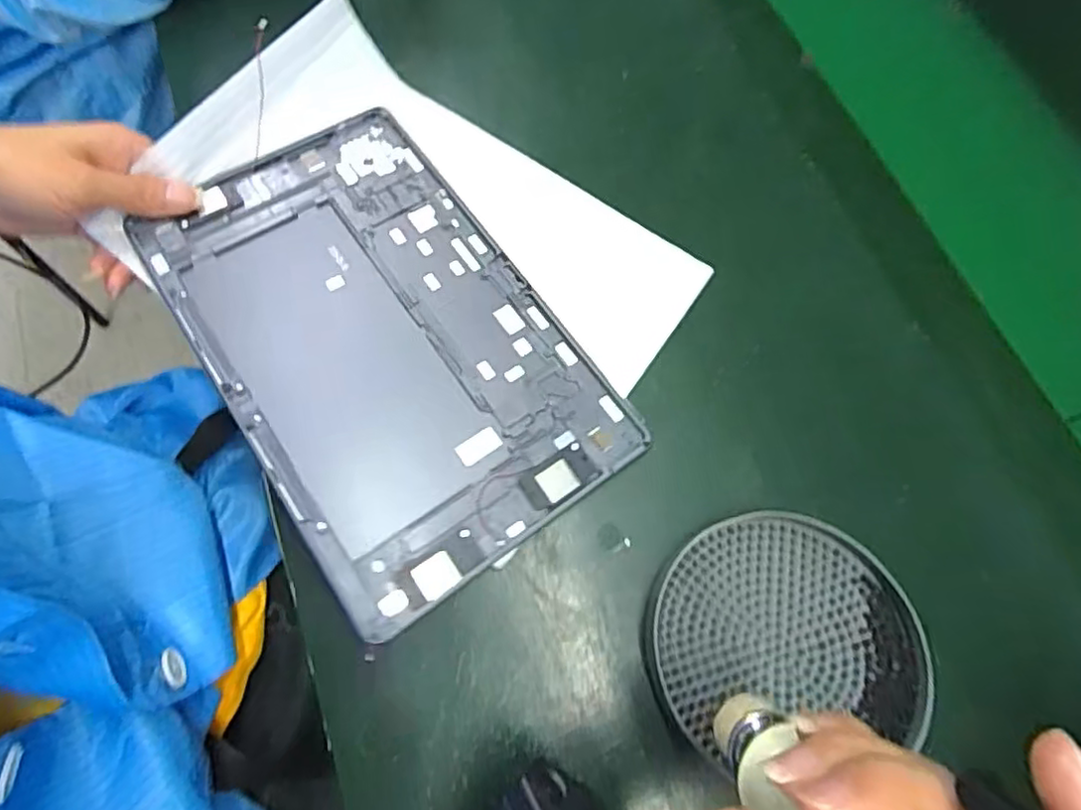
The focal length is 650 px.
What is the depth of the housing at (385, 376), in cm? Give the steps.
Endpoints: (267, 156), (510, 555)
Real span ≈ 24.4 cm
Span in pixels = √((510 − 267)² + (555 − 156)²) = 467 px
Distance = focal length × real span / span in pixels = 650 × 24.4 / 467 = 34.0 cm
